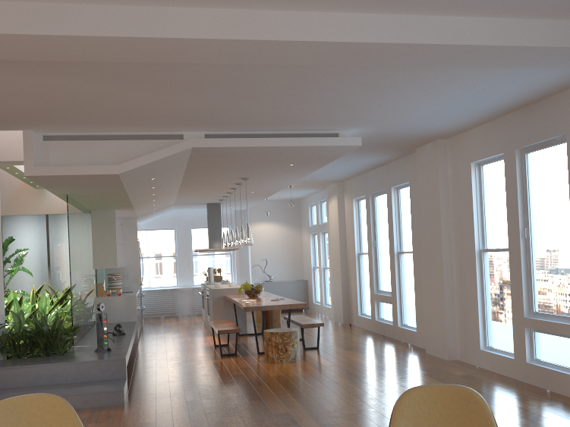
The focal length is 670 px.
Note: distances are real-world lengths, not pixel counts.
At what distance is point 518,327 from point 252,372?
10.3 ft

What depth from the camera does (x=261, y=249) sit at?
54.0 feet

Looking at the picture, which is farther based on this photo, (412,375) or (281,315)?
(281,315)

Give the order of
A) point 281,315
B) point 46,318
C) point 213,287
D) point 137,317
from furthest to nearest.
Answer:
point 281,315
point 213,287
point 137,317
point 46,318

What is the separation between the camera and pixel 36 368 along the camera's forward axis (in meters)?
6.97

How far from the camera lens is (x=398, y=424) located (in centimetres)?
306

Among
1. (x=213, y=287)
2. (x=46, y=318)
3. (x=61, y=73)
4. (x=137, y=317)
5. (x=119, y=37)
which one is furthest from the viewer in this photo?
(x=213, y=287)

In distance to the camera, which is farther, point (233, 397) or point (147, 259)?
point (147, 259)

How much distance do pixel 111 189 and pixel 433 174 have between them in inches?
155

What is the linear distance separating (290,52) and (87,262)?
24.0ft

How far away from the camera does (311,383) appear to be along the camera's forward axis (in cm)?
711

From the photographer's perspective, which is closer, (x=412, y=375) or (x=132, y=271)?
(x=412, y=375)

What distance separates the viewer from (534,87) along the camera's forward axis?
5686 mm

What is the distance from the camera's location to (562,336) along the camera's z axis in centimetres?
604

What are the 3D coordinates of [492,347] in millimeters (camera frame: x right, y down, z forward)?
(2304, 1493, 7360)

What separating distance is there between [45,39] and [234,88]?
71.3 inches

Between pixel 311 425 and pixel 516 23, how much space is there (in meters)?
3.36

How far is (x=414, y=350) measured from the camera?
29.7 feet

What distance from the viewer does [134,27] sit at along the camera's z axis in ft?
12.3

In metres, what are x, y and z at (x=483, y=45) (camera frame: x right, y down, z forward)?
(1.22, -1.04, 4.17)

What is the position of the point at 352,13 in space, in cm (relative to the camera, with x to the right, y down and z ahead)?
(40, -118, 401)

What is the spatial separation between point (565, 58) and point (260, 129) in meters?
3.34

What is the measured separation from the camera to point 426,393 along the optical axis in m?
3.16
